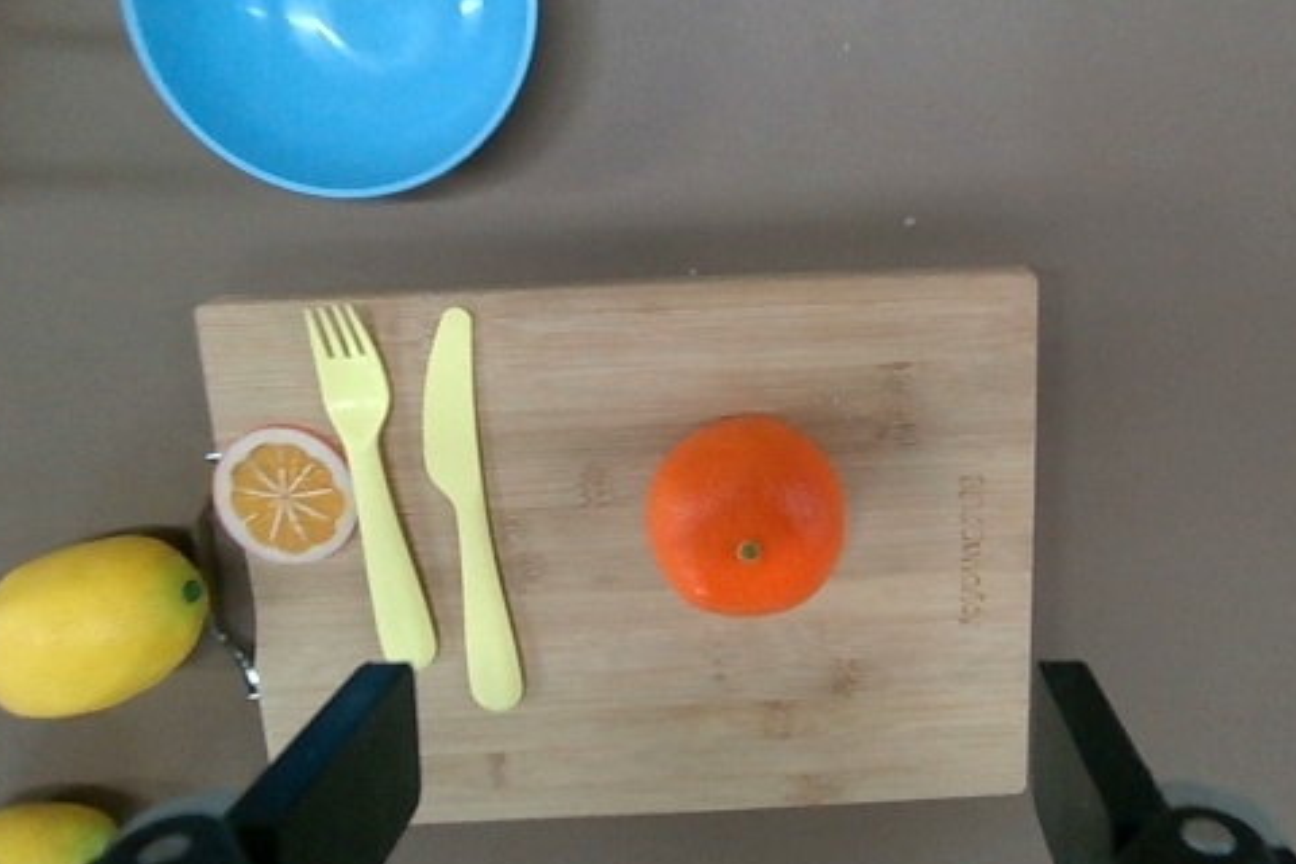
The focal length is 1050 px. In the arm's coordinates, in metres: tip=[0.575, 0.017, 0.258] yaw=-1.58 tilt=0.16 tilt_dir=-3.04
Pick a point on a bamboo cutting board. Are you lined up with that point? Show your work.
Bamboo cutting board: pixel (884, 689)
Where the gripper would land: (754, 287)
Offset right in the image ≈ 0.050 m
Offset up in the image ≈ -0.180 m
Image right, in the arm's axes = (cos(yaw), sin(yaw)) = (cos(-1.58), sin(-1.58)) = (-0.009, -1.000)
Image up, in the arm's axes = (-sin(yaw), cos(yaw)) = (1.000, -0.009)
Move = offset right * image right + offset up * image up = 0.050 * (-0.009, -1.000) + (-0.180) * (1.000, -0.009) = (-0.180, -0.048) m
Target = tip + move = (0.575, 0.017) + (-0.180, -0.048) = (0.395, -0.031) m
Distance to move = sqrt((-0.180)^2 + (-0.048)^2) = 0.186 m
Lined up (within 0.02 m)? 0.186 >= 0.02, so no
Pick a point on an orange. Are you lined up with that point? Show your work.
Orange: pixel (746, 500)
Where the gripper would land: (754, 287)
Offset right in the image ≈ -0.004 m
Offset up in the image ≈ -0.064 m
Image right, in the arm's axes = (cos(yaw), sin(yaw)) = (cos(-1.58), sin(-1.58)) = (-0.009, -1.000)
Image up, in the arm's axes = (-sin(yaw), cos(yaw)) = (1.000, -0.009)
Move = offset right * image right + offset up * image up = -0.004 * (-0.009, -1.000) + (-0.064) * (1.000, -0.009) = (-0.064, 0.005) m
Target = tip + move = (0.575, 0.017) + (-0.064, 0.005) = (0.511, 0.022) m
Distance to move = sqrt((-0.064)^2 + 0.005^2) = 0.064 m
Lined up (within 0.02 m)? 0.064 >= 0.02, so no
